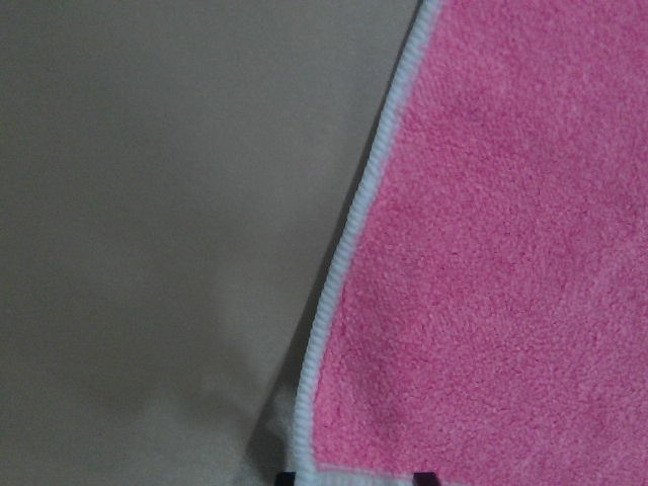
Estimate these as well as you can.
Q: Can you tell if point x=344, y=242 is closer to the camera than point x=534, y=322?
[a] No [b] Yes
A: [b]
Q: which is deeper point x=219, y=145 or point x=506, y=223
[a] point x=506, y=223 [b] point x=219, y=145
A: [a]
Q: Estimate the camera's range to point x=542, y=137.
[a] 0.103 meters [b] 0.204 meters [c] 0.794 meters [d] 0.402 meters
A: [b]
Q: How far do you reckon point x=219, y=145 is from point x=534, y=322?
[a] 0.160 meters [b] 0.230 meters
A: [a]
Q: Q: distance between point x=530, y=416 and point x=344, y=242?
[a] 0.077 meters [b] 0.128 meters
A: [b]
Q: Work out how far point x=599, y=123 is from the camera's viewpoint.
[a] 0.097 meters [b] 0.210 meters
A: [b]
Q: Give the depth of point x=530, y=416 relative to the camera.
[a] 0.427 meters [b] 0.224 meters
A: [b]
